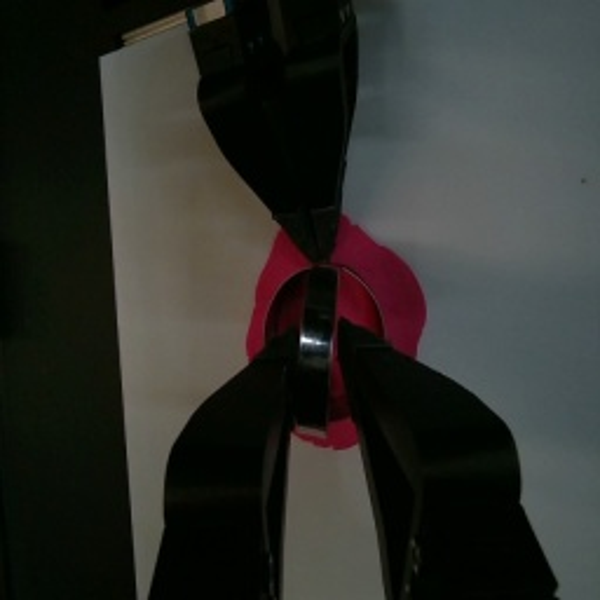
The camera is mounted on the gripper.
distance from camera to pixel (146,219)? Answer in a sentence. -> The camera is separated from pixel (146,219) by 20.9 cm.
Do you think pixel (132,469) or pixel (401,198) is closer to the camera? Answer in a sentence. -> Looking at pixel (132,469) and pixel (401,198), the camera sits closer to pixel (401,198).
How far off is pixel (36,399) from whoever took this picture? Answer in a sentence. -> The camera is separated from pixel (36,399) by 23.6 cm.
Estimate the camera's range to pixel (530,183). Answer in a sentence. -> Looking through the camera, pixel (530,183) is about 17.7 cm away.
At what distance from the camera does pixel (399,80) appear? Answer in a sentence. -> Along the camera's viewing axis, pixel (399,80) is 18.1 cm out.
